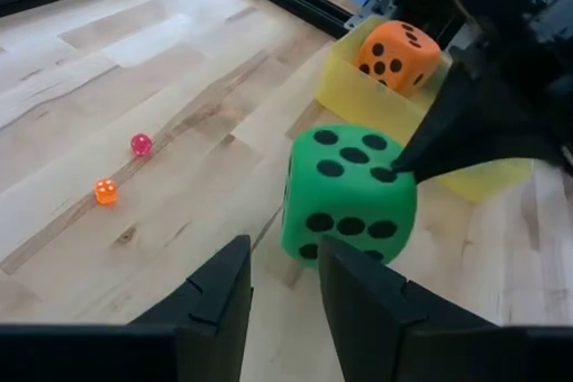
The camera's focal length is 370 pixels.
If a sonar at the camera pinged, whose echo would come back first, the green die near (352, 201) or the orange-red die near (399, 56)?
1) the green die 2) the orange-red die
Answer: 1) the green die
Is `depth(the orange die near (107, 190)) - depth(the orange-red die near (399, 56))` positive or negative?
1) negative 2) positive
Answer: 1) negative
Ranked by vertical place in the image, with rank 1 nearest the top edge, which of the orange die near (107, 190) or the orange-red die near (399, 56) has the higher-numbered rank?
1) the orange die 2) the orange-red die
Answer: 1) the orange die
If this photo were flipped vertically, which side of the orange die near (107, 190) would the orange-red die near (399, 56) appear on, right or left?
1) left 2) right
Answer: 2) right
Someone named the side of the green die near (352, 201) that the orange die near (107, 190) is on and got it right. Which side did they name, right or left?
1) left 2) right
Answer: 1) left
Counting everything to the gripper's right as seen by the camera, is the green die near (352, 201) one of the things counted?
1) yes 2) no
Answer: 1) yes
